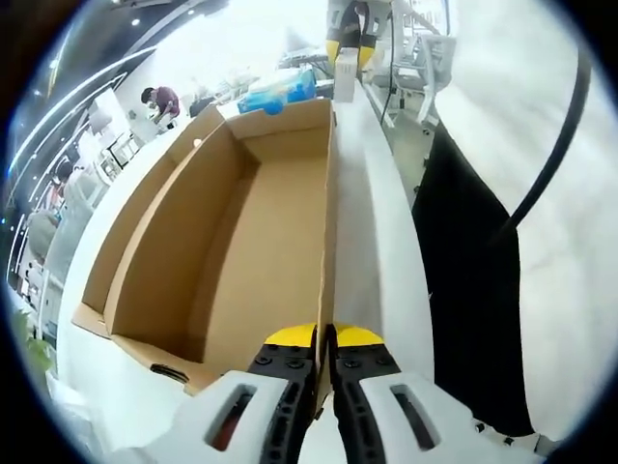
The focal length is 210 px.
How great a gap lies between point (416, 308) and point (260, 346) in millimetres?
140

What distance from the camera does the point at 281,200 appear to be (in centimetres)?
24.8

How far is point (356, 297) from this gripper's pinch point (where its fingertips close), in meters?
0.062

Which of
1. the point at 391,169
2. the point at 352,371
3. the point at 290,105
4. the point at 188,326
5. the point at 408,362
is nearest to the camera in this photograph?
the point at 352,371

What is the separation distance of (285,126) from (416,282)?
253 millimetres

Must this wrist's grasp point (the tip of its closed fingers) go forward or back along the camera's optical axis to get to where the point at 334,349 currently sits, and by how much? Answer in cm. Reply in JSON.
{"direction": "back", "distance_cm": 4.0}

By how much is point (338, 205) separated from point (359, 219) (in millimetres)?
32

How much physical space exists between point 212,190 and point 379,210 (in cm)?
20.7

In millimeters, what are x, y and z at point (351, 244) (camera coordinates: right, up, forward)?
(31, -8, 206)

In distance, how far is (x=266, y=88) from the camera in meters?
0.223

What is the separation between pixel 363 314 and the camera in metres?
0.165

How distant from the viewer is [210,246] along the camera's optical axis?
0.732 feet

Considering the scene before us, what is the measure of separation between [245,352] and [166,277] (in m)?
0.102

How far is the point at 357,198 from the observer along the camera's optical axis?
23.9cm

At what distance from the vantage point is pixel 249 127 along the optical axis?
0.254m

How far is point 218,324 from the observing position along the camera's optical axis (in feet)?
0.551

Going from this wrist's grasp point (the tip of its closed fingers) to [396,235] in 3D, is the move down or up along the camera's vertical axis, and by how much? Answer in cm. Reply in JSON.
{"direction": "up", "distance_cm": 5.2}

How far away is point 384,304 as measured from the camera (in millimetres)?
167

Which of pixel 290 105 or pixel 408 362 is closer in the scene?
pixel 408 362

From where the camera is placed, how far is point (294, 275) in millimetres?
188

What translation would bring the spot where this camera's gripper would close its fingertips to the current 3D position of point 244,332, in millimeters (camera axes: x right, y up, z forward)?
(-65, -36, 37)

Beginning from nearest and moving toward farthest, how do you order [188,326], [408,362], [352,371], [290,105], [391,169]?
[352,371]
[408,362]
[188,326]
[290,105]
[391,169]

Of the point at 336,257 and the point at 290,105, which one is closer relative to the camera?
the point at 336,257

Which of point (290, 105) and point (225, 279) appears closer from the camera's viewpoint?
point (225, 279)

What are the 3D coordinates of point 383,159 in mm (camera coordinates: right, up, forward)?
(93, 113, 275)

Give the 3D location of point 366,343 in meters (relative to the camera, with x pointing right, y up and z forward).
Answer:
(0.021, -0.049, 0.084)

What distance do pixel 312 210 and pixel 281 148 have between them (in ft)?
0.410
